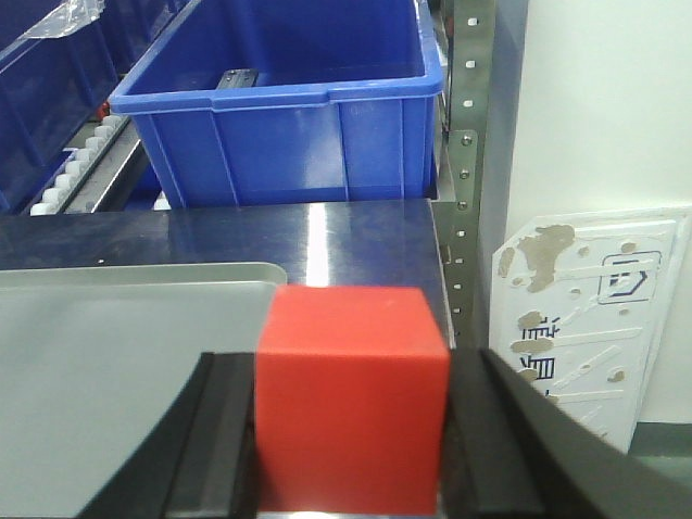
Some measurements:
Which of the spot at pixel (75, 418) and the spot at pixel (530, 205) is the camera farther from? Use a full sentence.
Looking at the spot at pixel (75, 418) and the spot at pixel (530, 205), the one further back is the spot at pixel (530, 205).
How much farther from the camera is the spot at pixel (545, 252) than the spot at pixel (36, 228)? Answer in mm. Use a full sentence.
How much farther the spot at pixel (545, 252) is than the spot at pixel (36, 228) from the camera: 217 mm.
What depth would a depth sensor at the camera report for the spot at pixel (113, 97)? Answer in mm. Use a full sentence.
Measured from the camera, the spot at pixel (113, 97) is 567 mm away.
how far apart the spot at pixel (530, 205) and the spot at pixel (418, 15)
Answer in mm. Use a full sentence.
Taking depth into account, the spot at pixel (530, 205) and the spot at pixel (418, 15) are 334 mm apart.
Range to the spot at pixel (422, 430)? Answer in mm. Use a full sentence.
The distance from the camera to the spot at pixel (422, 430) is 89 mm.
how far is the spot at pixel (75, 418) from the spot at pixel (113, 97) in real life
Answer in mm. Use a full sentence.
The Euclidean distance from the spot at pixel (113, 97) to the spot at pixel (75, 418) measures 344 mm.
What's the straight distance from the spot at pixel (422, 430) over to the spot at pixel (36, 228)? Answer in mm. Use a full sentence.
The 3D distance between the spot at pixel (422, 430) and the spot at pixel (36, 228) comes to 654 mm.
